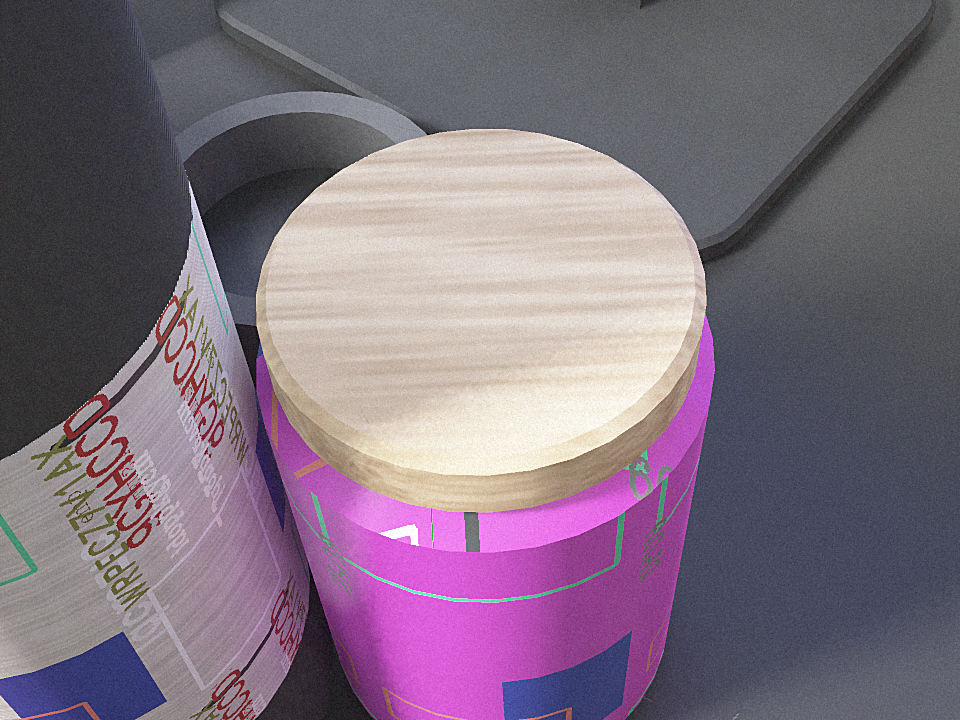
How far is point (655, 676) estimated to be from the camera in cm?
30.0

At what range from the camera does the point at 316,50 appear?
16.93 inches

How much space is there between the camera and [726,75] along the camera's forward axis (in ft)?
1.36

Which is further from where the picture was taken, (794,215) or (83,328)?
(794,215)

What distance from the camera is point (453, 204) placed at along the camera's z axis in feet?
0.71

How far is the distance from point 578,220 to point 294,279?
4.9cm

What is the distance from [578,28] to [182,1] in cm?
15.0

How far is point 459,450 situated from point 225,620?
2.61 inches

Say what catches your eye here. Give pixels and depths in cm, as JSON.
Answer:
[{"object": "jar", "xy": [488, 421], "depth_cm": 19.0}]

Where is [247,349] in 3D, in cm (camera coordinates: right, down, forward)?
(-6.5, -0.3, 34.9)

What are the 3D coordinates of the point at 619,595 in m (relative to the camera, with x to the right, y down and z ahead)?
(0.025, 0.043, 0.228)

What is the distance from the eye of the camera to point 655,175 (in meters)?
0.39

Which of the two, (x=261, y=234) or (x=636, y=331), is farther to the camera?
(x=261, y=234)

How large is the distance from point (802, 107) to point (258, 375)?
0.808 ft

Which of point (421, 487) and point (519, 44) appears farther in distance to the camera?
point (519, 44)

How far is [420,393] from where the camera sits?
0.19m

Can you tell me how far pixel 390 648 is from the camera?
0.24 m

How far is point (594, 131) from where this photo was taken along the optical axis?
1.313 feet
